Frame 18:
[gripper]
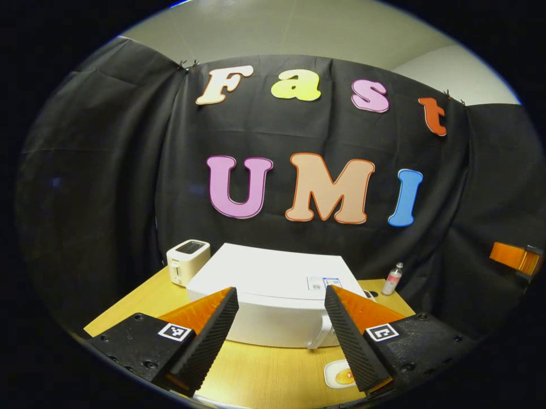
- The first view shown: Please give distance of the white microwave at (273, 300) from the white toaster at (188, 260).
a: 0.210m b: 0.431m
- b
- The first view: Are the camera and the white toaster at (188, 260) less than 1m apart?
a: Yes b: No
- a
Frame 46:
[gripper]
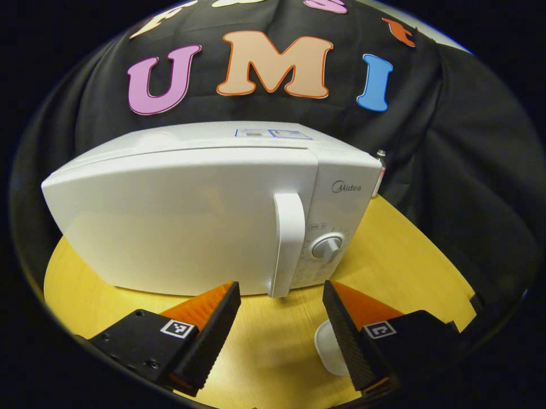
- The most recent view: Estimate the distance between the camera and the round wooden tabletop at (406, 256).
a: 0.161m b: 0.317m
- b
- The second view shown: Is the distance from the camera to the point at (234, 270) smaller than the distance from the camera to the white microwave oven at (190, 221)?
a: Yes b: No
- b
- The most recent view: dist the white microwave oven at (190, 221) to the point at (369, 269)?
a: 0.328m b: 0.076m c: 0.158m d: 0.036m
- a
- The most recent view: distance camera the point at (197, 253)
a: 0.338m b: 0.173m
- b
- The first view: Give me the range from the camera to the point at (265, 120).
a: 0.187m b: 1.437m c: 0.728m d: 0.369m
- c
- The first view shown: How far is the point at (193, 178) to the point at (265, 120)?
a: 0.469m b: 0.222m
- a
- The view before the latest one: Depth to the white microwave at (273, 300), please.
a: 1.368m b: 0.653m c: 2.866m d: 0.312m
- d
